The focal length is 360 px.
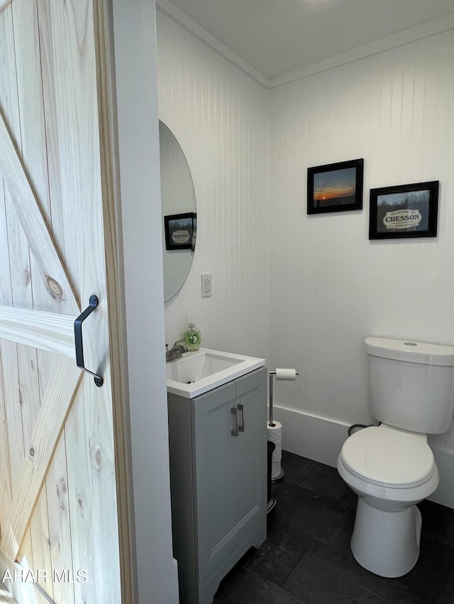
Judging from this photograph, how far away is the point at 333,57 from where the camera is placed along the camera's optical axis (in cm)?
204

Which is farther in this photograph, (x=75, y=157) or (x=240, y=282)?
(x=240, y=282)

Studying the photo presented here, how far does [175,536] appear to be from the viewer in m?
1.31

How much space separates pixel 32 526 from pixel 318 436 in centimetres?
165

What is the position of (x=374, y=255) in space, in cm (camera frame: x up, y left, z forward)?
(27, -85, 204)

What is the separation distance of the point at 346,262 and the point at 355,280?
12cm

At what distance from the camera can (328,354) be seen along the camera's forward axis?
7.43 ft

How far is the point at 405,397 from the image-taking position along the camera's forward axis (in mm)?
1804

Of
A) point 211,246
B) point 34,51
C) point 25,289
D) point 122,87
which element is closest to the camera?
point 122,87

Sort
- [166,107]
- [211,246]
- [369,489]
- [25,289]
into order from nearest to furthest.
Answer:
[25,289] → [369,489] → [166,107] → [211,246]

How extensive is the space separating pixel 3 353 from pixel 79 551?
738mm

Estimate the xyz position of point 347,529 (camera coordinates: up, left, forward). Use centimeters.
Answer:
(-110, -58, 173)

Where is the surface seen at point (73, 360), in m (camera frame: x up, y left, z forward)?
(-0.16, 0.42, 0.98)

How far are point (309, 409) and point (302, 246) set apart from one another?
108cm

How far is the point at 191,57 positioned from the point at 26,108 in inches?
42.7

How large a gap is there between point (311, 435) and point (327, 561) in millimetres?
844

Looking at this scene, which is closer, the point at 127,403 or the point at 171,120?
the point at 127,403

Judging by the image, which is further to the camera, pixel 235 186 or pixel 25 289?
pixel 235 186

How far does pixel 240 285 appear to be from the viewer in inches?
87.0

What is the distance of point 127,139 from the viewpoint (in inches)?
32.7

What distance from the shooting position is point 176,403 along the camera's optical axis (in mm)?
1247

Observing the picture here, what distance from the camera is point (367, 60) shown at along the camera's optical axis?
1.95 m

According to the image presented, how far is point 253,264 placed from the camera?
2303mm
